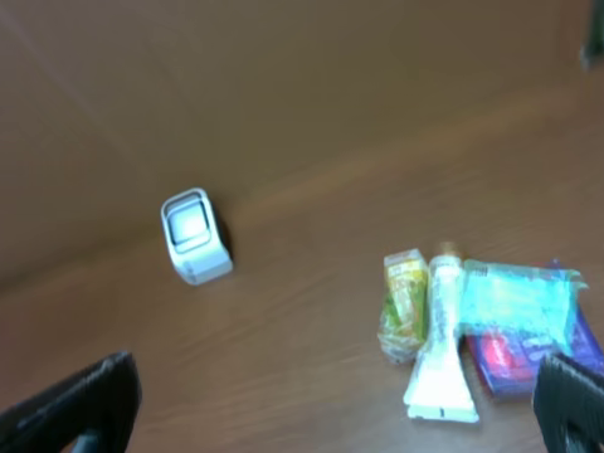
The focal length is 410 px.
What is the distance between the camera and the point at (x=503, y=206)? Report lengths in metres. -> approximately 0.584 m
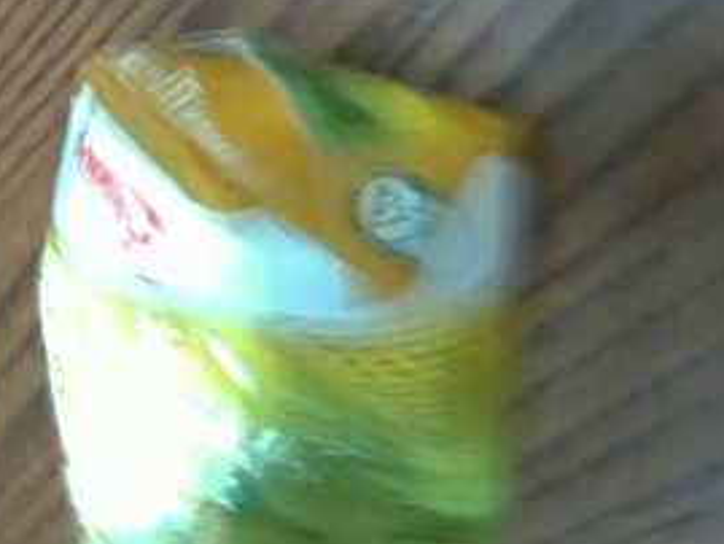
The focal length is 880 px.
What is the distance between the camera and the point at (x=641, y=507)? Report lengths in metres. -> approximately 0.149 m
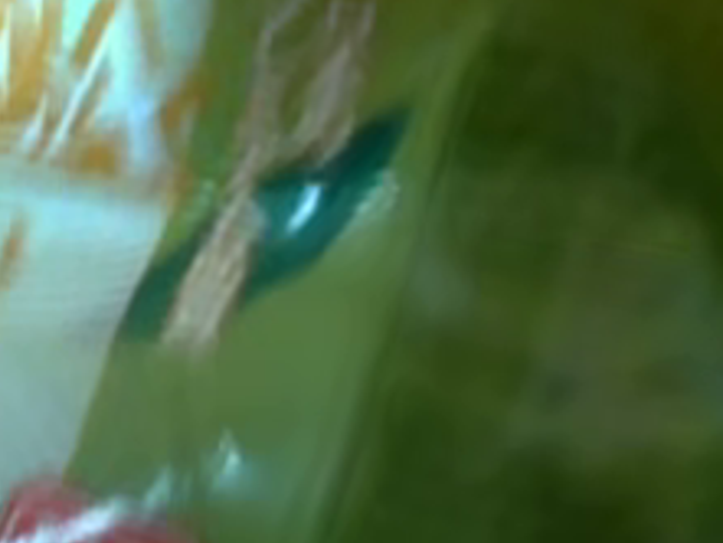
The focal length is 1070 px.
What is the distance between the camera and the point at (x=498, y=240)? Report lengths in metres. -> approximately 0.071 m
